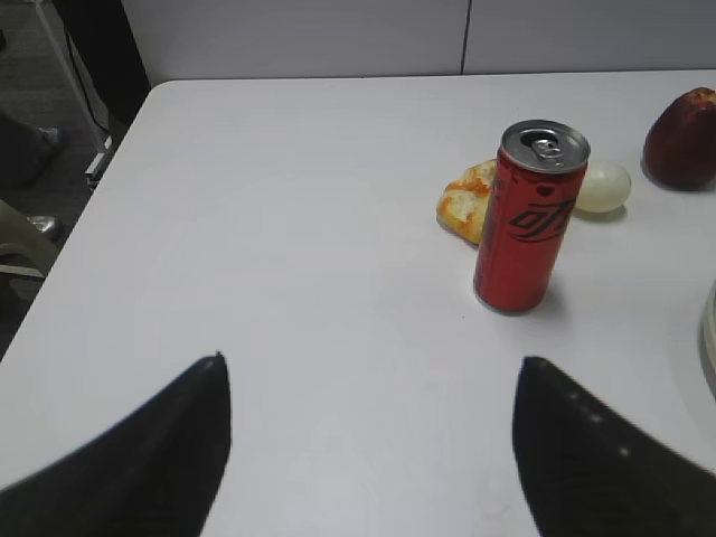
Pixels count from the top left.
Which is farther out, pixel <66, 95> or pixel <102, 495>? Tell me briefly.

My answer is pixel <66, 95>.

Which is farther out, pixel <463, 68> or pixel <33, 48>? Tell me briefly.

My answer is pixel <33, 48>.

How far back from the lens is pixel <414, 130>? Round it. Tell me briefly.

The camera is 61 cm from pixel <414, 130>.

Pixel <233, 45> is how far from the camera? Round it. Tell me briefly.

Maybe 66 cm.

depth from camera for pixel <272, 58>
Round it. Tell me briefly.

It's roughly 67 cm from the lens.

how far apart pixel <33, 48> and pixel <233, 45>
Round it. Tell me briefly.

Just about 224 cm.

